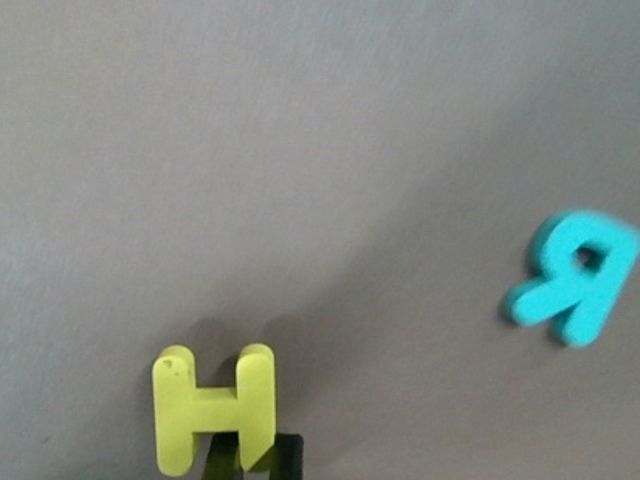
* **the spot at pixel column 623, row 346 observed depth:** 17.8 centimetres
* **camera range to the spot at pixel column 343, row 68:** 15.9 centimetres
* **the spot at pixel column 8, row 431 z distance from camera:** 16.2 centimetres
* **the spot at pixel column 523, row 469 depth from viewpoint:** 17.9 centimetres
